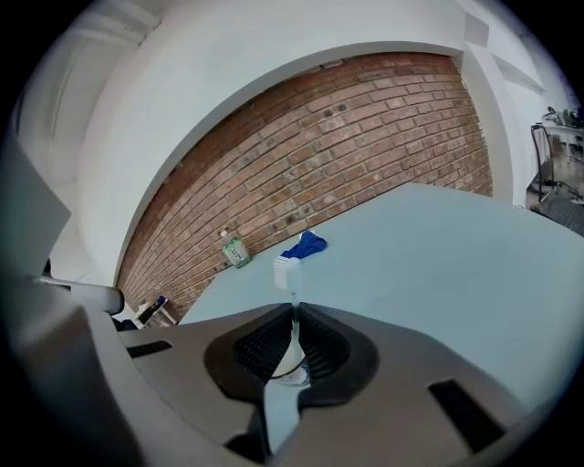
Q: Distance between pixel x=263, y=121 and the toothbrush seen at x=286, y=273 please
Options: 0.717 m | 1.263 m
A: 0.717 m
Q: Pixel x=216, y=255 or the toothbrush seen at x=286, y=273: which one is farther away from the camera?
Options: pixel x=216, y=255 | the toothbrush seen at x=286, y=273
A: pixel x=216, y=255
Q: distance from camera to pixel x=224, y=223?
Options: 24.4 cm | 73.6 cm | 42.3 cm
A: 73.6 cm
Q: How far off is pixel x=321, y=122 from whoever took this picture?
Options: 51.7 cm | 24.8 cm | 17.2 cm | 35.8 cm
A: 51.7 cm
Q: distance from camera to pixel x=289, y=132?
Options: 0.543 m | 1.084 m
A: 0.543 m
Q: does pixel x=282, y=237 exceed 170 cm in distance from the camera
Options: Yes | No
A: No
